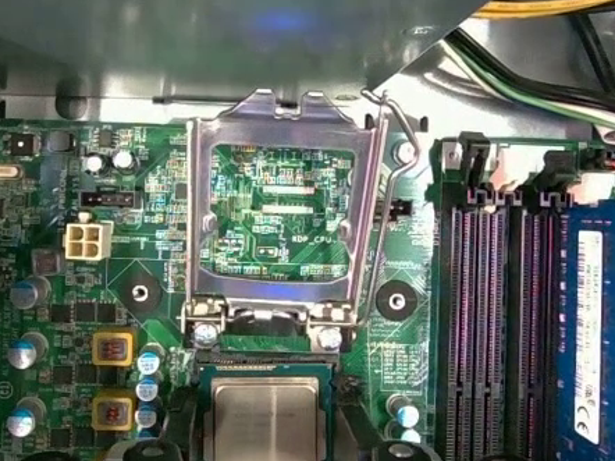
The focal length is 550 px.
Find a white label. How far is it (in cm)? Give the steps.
Location: (587, 383)
Opposite edges: (587, 437), (590, 231)
Size in the image = sqrt((590 - 587)^2 + (437 - 231)^2) = 206 px
Real size ≈ 5.3 cm
Distance from the camera = focal length * real size / size in the image = 550 * 5.3 / 206 = 14.2 cm
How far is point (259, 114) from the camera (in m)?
0.133
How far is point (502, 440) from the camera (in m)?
0.157
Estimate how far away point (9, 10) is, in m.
0.093
